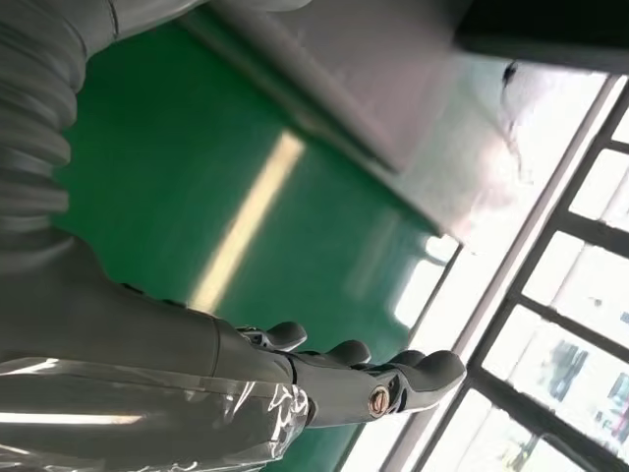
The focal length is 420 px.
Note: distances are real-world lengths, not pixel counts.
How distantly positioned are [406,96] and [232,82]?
17.4 centimetres

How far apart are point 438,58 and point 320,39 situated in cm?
15.6

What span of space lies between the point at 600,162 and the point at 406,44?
3066 mm

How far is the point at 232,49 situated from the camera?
1.047 ft

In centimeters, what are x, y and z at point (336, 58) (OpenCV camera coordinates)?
(1.9, -14.6, 34.8)

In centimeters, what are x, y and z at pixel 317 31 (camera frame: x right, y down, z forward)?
(0.3, -15.7, 32.8)

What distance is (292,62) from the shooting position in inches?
12.92

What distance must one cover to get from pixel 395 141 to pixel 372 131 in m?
0.038

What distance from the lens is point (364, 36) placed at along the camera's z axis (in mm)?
355

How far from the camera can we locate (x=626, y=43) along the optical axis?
0.310 meters

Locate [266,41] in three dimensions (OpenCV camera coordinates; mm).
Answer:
(-34, -140, 310)

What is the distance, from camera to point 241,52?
0.323 metres

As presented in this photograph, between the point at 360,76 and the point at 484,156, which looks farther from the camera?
the point at 484,156

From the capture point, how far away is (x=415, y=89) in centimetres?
42.1

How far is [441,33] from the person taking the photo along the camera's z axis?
412 mm

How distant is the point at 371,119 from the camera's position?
402 millimetres

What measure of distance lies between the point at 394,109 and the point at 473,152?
22.9 cm

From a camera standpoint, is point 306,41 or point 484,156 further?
point 484,156

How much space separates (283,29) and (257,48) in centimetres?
2.4

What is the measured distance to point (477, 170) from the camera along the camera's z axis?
62.2 cm
